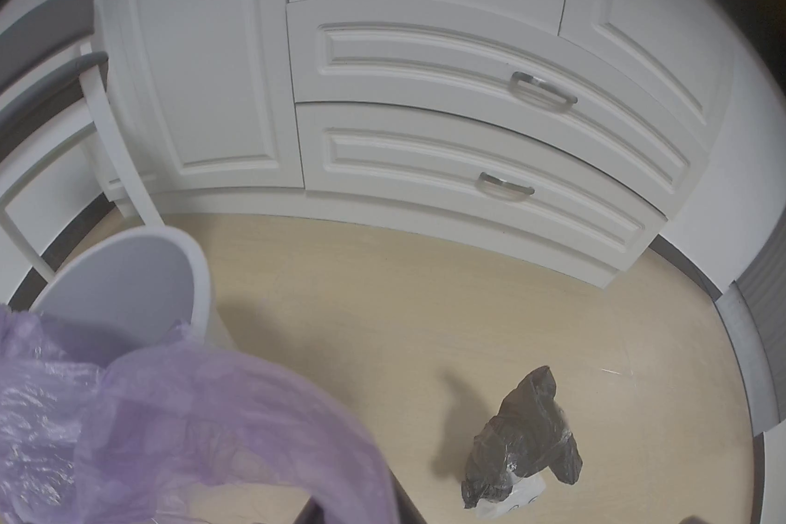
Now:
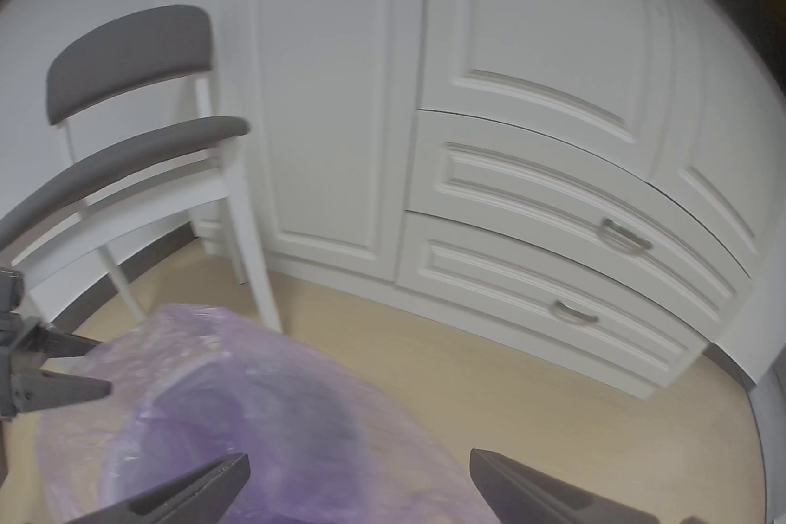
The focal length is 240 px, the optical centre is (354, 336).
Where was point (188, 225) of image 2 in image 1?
[102, 195]
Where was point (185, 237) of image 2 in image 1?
[102, 209]
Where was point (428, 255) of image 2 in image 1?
[330, 148]
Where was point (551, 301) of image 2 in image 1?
[476, 176]
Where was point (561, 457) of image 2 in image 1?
[515, 343]
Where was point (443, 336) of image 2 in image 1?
[367, 236]
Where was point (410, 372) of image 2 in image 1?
[330, 275]
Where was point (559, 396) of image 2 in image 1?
[505, 282]
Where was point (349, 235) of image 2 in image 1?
[246, 147]
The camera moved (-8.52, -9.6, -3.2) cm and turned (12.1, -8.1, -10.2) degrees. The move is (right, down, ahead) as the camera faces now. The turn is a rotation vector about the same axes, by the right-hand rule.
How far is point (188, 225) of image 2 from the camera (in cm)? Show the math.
Same point in image 1: (102, 195)
Lens distortion: too large to triangulate
Estimated depth: about 90.6 cm
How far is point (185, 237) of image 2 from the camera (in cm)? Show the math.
Same point in image 1: (102, 209)
Lens distortion: too large to triangulate
Estimated depth: about 91.8 cm
